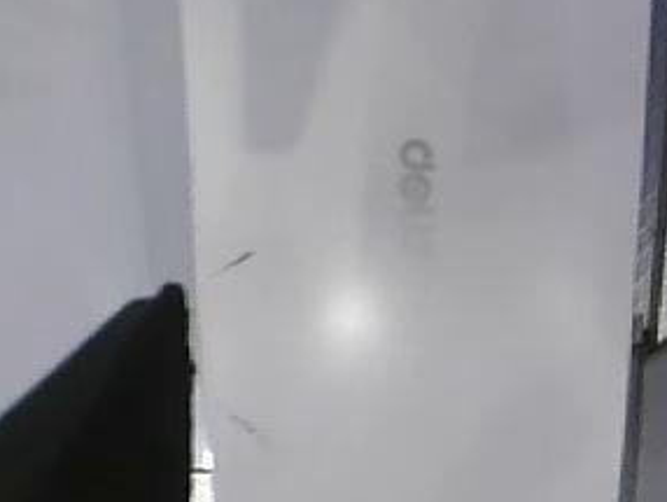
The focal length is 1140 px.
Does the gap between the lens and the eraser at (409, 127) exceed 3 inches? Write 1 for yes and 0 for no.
1
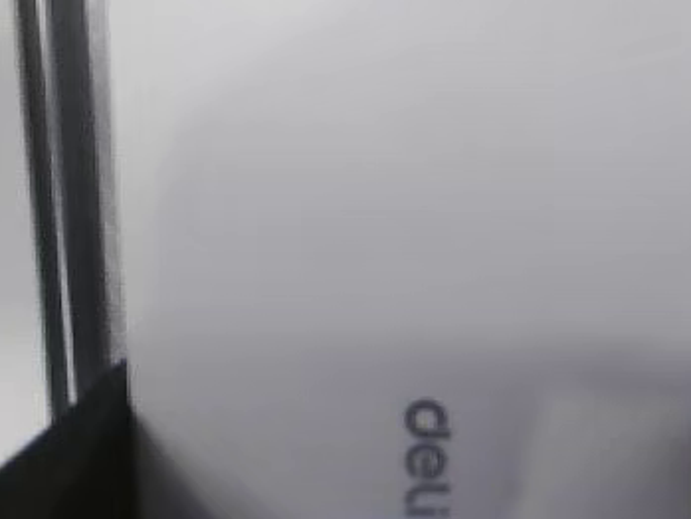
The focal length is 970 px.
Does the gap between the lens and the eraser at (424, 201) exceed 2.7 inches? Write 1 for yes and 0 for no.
1
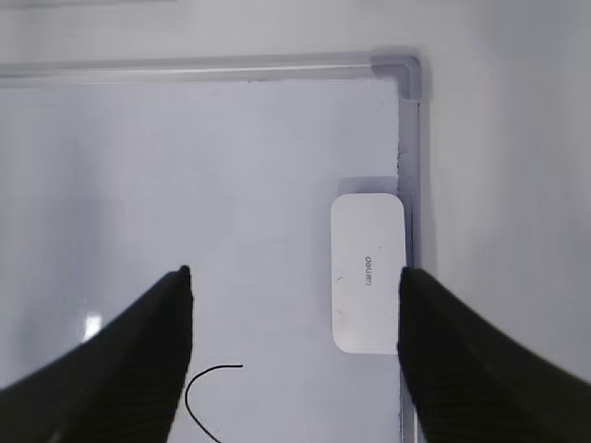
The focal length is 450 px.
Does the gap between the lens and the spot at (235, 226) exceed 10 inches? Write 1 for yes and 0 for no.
1
